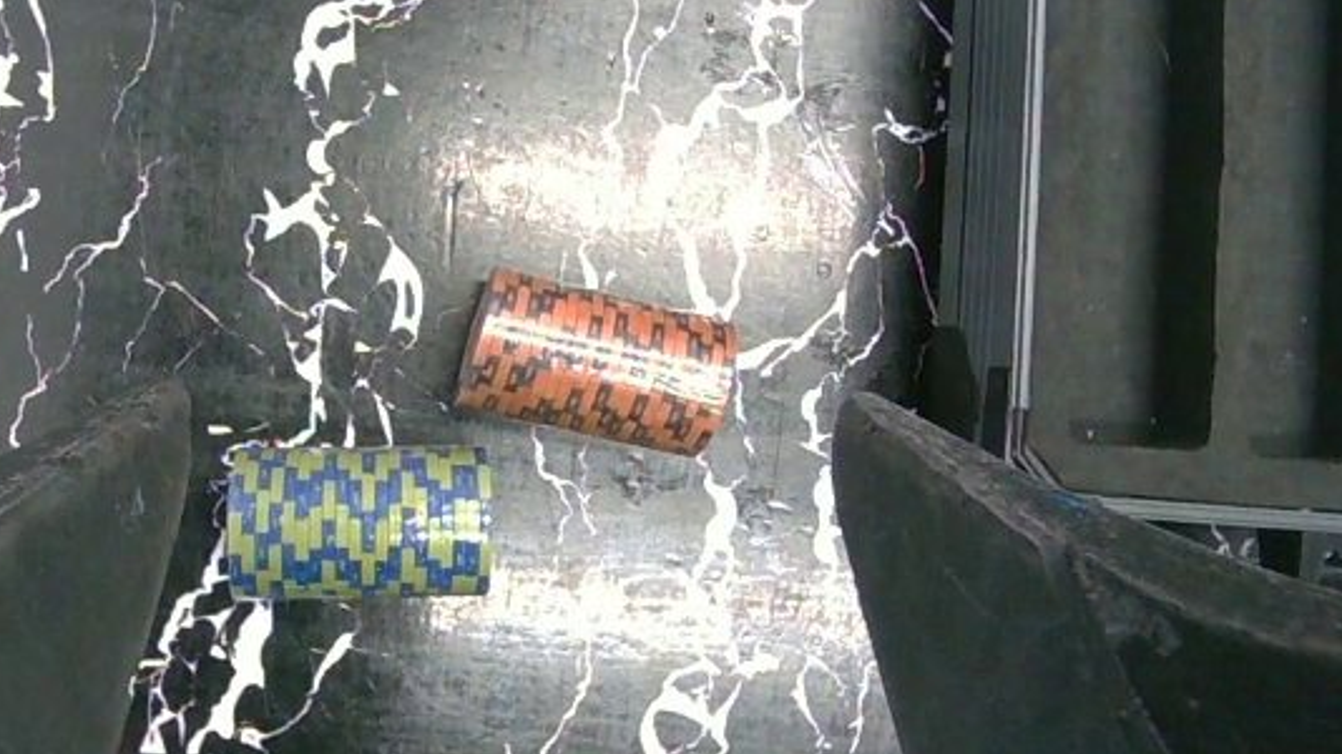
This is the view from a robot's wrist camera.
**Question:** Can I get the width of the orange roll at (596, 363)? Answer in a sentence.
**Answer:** The orange roll at (596, 363) is roughly 1.5 in across.

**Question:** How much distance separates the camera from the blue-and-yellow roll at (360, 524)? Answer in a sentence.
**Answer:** The blue-and-yellow roll at (360, 524) lies at roughly 10.6 in from the camera.

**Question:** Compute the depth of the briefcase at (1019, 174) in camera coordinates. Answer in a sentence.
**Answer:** The range from the camera to the briefcase at (1019, 174) is 11.2 in.

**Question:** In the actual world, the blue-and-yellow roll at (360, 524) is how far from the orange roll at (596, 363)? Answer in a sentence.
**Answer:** Measured point to point, the blue-and-yellow roll at (360, 524) and the orange roll at (596, 363) are 2.8 in apart.

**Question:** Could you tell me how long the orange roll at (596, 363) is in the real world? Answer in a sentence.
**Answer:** Lengthwise, the orange roll at (596, 363) comes in at around 2.8 in.

